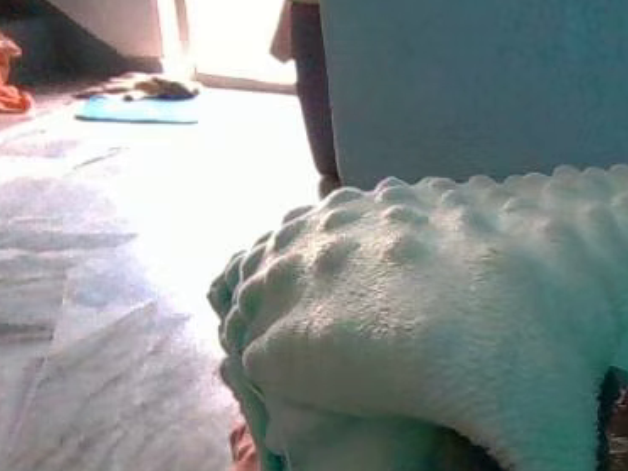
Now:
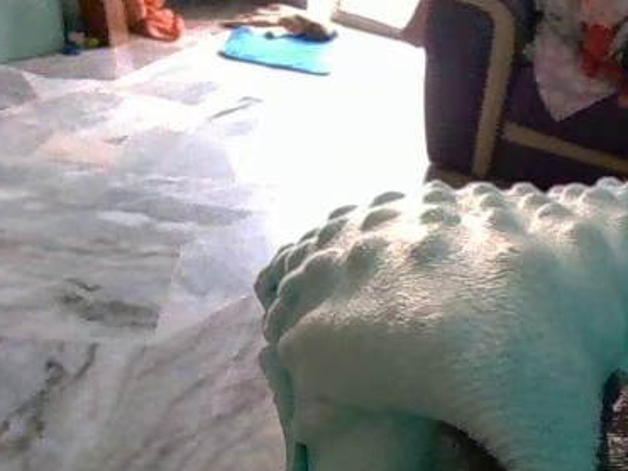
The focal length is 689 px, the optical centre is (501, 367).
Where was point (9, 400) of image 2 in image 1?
out of view
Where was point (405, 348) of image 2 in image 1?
moved
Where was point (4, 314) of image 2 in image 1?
out of view
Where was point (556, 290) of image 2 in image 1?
moved
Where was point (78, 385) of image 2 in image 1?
out of view
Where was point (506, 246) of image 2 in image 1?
moved
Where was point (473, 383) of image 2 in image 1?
moved
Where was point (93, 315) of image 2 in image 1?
out of view
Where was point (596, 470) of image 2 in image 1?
on the gripper
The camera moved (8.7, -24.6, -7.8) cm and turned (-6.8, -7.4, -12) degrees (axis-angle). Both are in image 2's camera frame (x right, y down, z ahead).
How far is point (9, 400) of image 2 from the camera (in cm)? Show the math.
In image 1: out of view, so can't triangulate
Estimated depth ≈ 108.0 cm
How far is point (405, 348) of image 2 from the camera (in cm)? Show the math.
In image 1: it moved, so can't triangulate
Estimated depth ≈ 8.7 cm
